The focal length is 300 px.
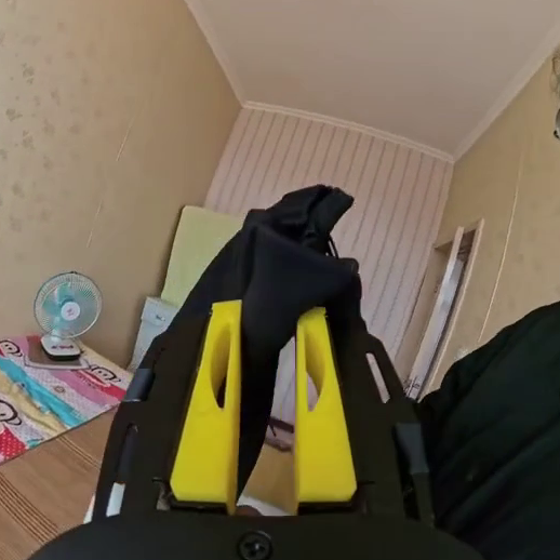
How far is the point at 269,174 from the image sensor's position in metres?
3.681

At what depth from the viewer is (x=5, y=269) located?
1.357 metres

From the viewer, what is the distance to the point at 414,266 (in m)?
3.391

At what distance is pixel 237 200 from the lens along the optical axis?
12.000 ft

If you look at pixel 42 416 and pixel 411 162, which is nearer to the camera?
pixel 42 416

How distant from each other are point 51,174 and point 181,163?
155.5 centimetres

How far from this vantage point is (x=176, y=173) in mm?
2928

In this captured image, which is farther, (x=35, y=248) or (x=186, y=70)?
(x=186, y=70)

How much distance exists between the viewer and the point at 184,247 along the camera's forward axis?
323.0 centimetres

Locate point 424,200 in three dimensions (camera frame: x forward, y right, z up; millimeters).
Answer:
(3492, 1782, 1007)

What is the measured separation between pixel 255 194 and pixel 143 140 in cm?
161.0

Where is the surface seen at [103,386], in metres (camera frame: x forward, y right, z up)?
(1.487, -1.012, -0.590)

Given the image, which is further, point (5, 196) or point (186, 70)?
point (186, 70)

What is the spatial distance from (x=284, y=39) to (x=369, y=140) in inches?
65.86

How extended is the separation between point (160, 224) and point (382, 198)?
2547 mm

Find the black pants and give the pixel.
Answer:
(281, 257)

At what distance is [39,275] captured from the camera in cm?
163.0

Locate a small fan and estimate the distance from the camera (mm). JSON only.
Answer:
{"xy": [67, 309], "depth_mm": 1536}

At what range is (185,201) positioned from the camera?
129.49 inches
